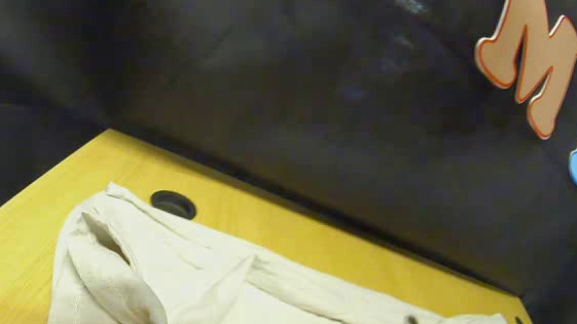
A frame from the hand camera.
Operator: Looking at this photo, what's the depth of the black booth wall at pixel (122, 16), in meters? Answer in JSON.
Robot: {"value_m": 0.306}
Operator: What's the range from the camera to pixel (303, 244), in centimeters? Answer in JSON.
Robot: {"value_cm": 40.1}
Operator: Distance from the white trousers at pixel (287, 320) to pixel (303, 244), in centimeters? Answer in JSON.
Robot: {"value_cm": 14.8}
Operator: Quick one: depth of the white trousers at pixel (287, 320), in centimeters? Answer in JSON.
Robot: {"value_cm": 25.8}
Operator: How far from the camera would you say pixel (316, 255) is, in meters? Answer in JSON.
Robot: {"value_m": 0.391}
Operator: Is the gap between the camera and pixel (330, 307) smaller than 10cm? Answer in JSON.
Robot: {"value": false}
